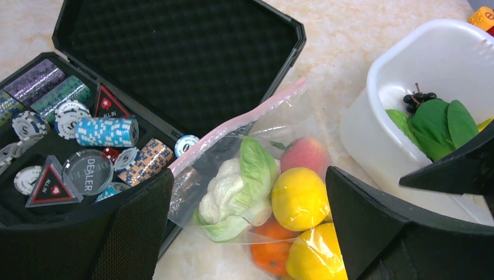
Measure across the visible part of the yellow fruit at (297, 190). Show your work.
Actual span ≈ 6.9 cm
Opposite edges: (293, 168), (305, 230)
Span in pixels = √((305 − 293)² + (230 − 168)²) = 63 px
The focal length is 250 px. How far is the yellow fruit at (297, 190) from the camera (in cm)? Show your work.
Depth = focal length × actual span ÷ span in pixels = 250 × 6.9 ÷ 63 = 27.4 cm
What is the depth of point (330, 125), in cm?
47.1
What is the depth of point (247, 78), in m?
0.348
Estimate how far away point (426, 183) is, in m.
0.276
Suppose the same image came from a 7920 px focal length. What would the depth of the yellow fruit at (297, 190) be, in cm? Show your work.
Depth = focal length × actual span ÷ span in pixels = 7920 × 6.9 ÷ 63 = 867.4 cm
